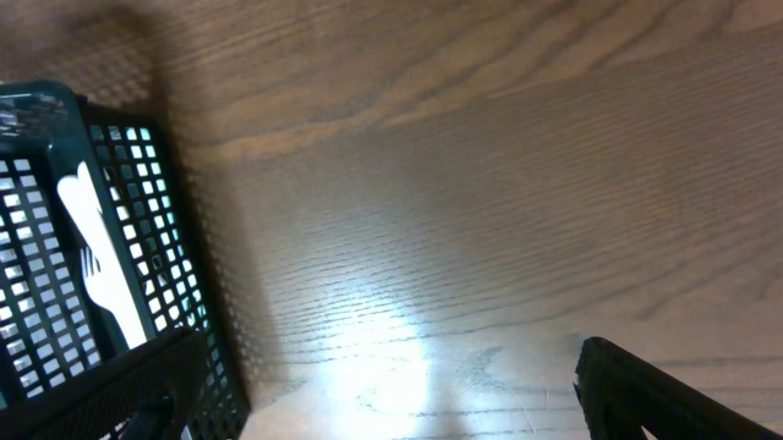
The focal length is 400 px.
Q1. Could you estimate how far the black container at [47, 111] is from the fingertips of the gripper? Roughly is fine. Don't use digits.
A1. Two hundred seventy-seven millimetres

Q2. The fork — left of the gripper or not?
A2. Yes

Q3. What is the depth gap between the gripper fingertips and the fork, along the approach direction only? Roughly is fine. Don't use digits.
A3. One hundred ninety-four millimetres

